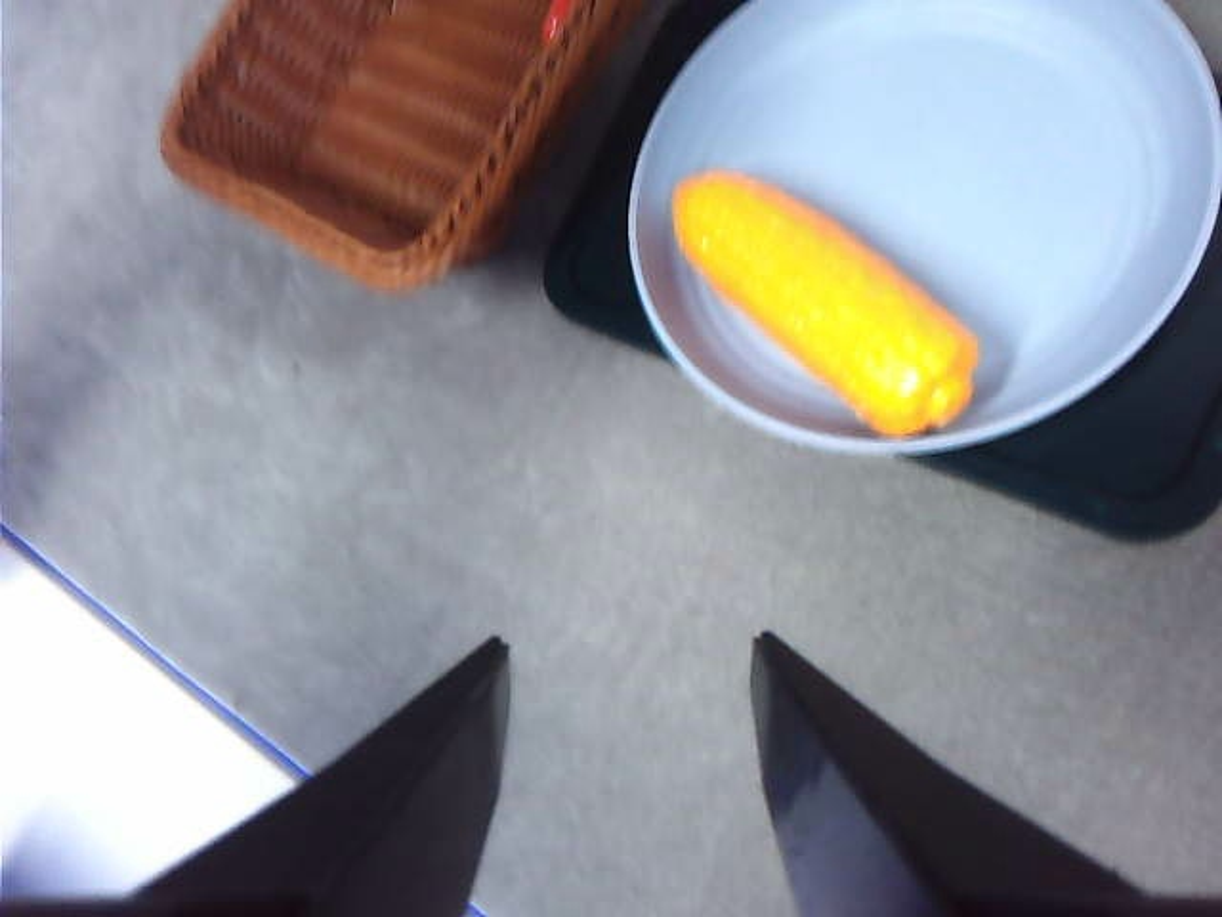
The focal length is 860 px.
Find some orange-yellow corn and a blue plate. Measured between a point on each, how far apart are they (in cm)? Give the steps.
Orange-yellow corn: pixel (825, 304), depth ≈ 28.7 cm
Blue plate: pixel (1032, 134), depth ≈ 31.5 cm
Gap in the image plane ≈ 10.5 cm
Depth gap = 31.5 − 28.7 = 2.8 cm
Straight-line distance = √(gap in the image plane² + depth gap²) = √(10.5² + 2.8²) = 10.9 cm
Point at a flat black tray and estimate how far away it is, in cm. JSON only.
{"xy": [1127, 488], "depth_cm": 28.2}
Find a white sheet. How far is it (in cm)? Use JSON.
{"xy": [96, 767], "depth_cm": 40.6}
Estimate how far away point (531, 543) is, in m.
0.354
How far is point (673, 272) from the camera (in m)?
0.336
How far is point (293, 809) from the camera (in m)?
0.077
